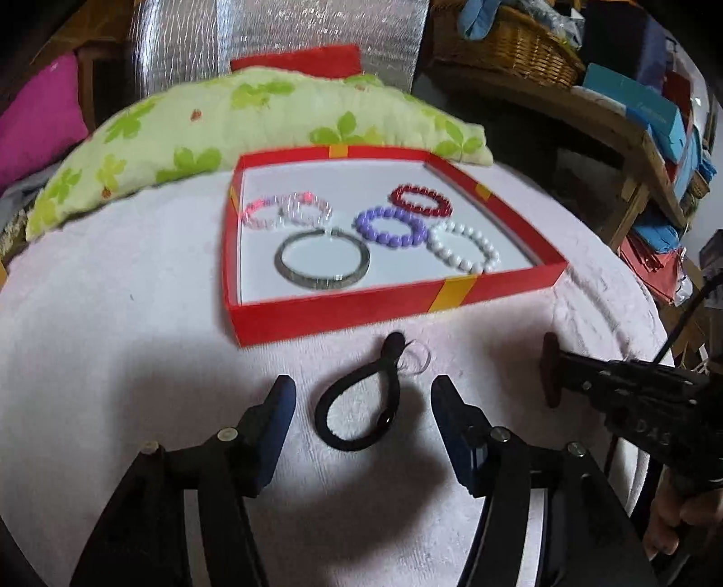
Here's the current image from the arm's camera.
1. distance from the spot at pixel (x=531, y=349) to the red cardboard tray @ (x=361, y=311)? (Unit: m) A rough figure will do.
0.12
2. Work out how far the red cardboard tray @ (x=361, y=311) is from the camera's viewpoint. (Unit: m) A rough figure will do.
0.15
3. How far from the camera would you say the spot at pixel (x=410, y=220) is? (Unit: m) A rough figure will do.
0.23
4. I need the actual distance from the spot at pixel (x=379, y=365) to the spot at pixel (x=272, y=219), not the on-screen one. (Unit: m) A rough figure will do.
0.15
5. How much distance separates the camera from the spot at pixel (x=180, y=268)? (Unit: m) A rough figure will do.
0.18
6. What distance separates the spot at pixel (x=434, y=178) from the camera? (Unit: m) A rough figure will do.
0.33
